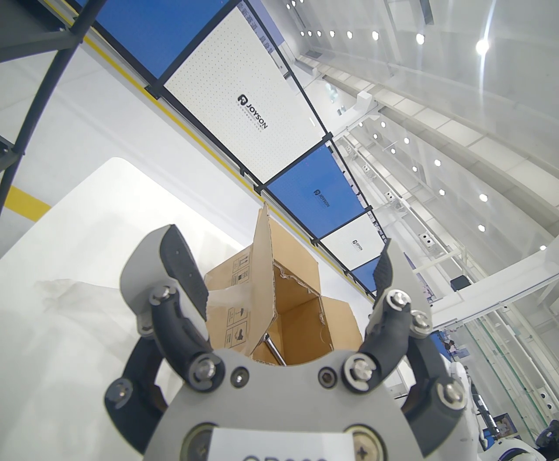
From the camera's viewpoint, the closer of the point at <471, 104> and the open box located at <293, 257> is the open box located at <293, 257>.
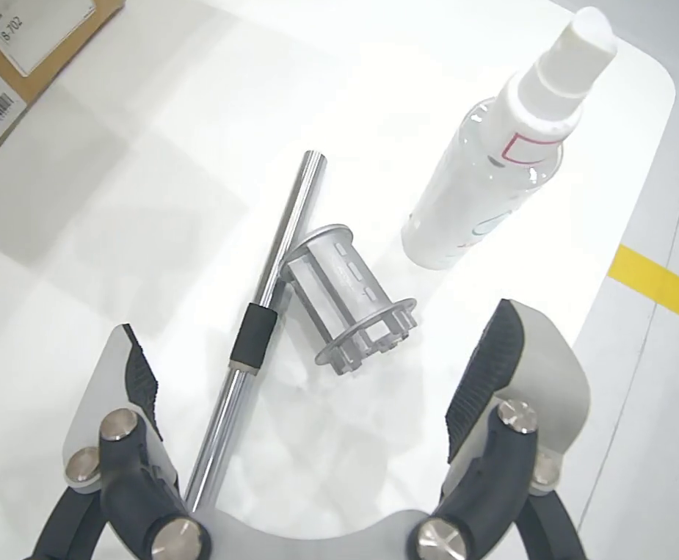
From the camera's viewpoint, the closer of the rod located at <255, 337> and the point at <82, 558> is the point at <82, 558>.
